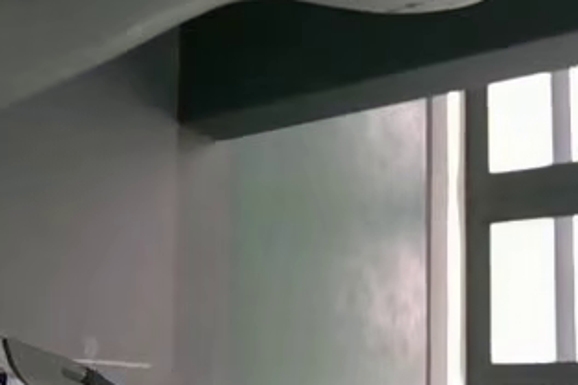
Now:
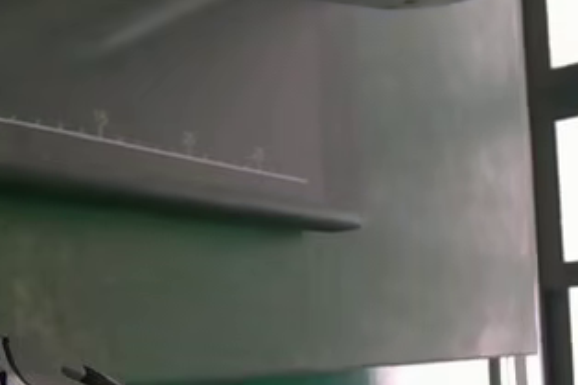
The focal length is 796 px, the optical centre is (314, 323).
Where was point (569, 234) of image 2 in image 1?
[497, 336]
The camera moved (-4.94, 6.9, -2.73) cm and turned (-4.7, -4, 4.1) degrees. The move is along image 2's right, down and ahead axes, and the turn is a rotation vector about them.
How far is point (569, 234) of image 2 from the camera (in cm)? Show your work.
In image 1: (497, 336)
Lens distortion: small
Corrected for the turn = (497, 336) rotated by (4.7, 4, -4.1) degrees = (555, 255)
Disparity in y = 255 - 234 = 21 px
Pixels from centre = 255 - 323 = -68 px
Depth = (focal length · move down - pixels from centre · move ahead) / disparity = (796 · 6.9 - (-68) · (-2.73)) / 21 = (5492.4 - 185.64) / 21 = 5306.76 / 21 = 252.7 cm
